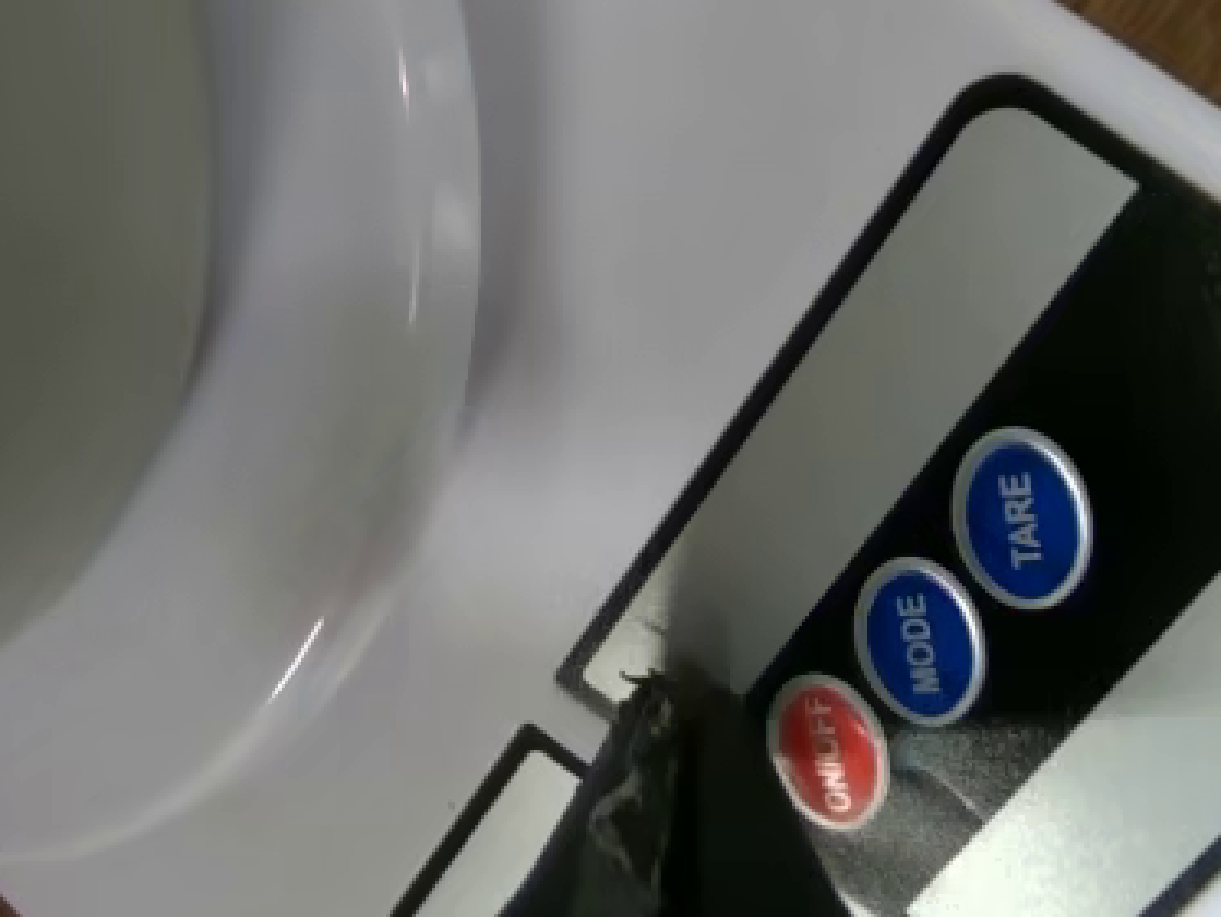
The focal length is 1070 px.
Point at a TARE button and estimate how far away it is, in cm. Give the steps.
Pixel: (1019, 499)
Opposite edges: (1022, 430), (1022, 607)
Apparent span = 607 - 430 = 177 px
Real span ≈ 1.5 cm
Depth = focal length · real span / apparent span = 1070 · 1.5 / 177 = 9.1 cm
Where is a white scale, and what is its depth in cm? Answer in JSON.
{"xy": [882, 230], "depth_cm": 8.6}
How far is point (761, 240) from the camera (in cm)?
8.9
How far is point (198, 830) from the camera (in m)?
0.118
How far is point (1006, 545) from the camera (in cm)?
8.9
